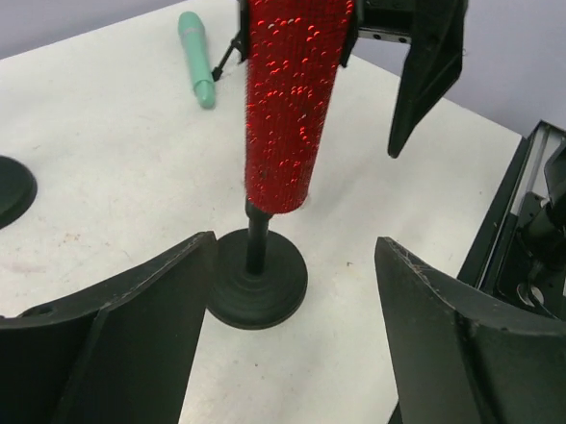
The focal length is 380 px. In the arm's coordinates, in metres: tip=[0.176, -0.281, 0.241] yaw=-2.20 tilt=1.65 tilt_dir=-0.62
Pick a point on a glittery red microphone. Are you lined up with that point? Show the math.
Glittery red microphone: pixel (300, 3)
Going straight down, the gripper lands at: (258, 406)
Offset right in the picture ≈ -0.009 m (measured parallel to the ground, though from here the point appears right of the landing spot)
Offset up in the picture ≈ 0.043 m
Picture right, in the arm's axes = (cos(yaw), sin(yaw)) = (cos(-2.20), sin(-2.20)) = (-0.589, -0.808)
Picture up, in the arm's axes = (-sin(yaw), cos(yaw)) = (0.808, -0.589)
Move = offset right · picture right + offset up · picture up = -0.009 · (-0.589, -0.808) + 0.043 · (0.808, -0.589) = (0.040, -0.018) m
New position = tip + move = (0.176, -0.281) + (0.040, -0.018) = (0.216, -0.299) m
Length of the move = √(0.040² + (-0.018)²) = 0.044 m
Lined up (within 0.02 m)? 0.044 ≥ 0.02, so no
